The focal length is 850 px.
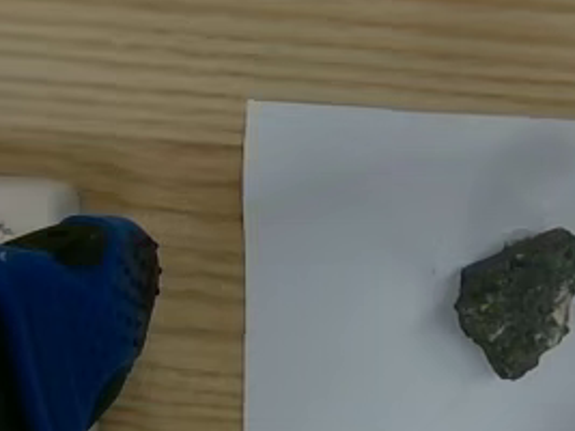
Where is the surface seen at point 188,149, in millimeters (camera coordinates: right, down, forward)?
(-18, -12, 162)

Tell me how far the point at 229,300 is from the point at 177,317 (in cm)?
1.1

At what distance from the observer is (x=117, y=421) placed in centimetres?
18.1

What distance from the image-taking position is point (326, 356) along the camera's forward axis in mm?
168

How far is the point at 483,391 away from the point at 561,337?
2.5 cm

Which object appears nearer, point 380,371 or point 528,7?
point 528,7

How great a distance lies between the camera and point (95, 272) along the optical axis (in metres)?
0.10

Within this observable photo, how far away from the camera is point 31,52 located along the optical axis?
163 mm

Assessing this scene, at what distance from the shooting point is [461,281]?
154 mm

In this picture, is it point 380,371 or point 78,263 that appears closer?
point 78,263

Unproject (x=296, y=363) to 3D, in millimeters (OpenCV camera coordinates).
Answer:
(2, 30, 169)

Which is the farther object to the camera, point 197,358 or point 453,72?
point 197,358

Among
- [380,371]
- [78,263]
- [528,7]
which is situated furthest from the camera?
[380,371]

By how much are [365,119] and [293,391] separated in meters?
0.06

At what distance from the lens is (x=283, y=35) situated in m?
0.15

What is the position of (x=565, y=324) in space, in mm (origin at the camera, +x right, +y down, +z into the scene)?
(49, 19, 144)

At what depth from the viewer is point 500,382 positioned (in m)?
0.16

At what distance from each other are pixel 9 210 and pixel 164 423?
0.05 meters

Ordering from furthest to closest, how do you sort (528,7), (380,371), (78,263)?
(380,371) → (528,7) → (78,263)

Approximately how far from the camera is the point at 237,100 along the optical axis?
158 mm

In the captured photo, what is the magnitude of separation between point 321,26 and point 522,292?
2.30 inches

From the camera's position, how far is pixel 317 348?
168 millimetres
